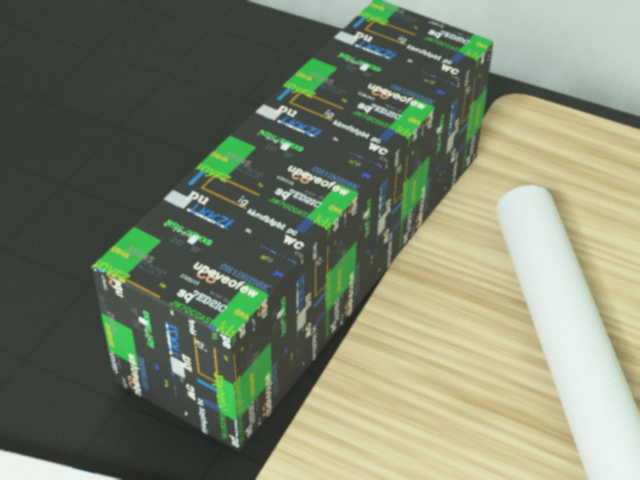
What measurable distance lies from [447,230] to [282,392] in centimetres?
11.5

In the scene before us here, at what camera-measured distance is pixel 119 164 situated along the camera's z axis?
0.517 metres

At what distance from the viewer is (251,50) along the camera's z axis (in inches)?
22.77

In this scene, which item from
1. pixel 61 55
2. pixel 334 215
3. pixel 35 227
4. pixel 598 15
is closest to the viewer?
pixel 334 215

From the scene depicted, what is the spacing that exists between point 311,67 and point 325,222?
9.0cm

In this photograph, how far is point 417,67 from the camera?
459 mm

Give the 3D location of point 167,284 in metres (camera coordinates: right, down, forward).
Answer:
(-0.052, 0.015, 0.376)

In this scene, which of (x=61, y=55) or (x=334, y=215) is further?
(x=61, y=55)

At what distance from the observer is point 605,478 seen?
1.246ft

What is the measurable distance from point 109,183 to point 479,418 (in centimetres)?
20.2

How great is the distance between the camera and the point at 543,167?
51.8 centimetres

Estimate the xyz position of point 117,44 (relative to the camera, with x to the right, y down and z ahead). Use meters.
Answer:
(-0.106, -0.102, 0.581)

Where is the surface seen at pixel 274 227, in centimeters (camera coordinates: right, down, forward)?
(-1.6, -0.4, 39.5)

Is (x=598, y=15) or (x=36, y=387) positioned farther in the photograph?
(x=598, y=15)

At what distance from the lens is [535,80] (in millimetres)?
934

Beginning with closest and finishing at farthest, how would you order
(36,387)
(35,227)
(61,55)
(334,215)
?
1. (334,215)
2. (36,387)
3. (35,227)
4. (61,55)

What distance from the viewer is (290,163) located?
418mm

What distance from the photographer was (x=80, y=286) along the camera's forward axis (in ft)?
1.527

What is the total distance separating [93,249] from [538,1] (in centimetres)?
52.2

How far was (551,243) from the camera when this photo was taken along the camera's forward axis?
44.9 cm

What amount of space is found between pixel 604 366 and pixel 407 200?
0.349ft

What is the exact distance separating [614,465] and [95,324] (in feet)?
0.686

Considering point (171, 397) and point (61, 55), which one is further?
point (61, 55)
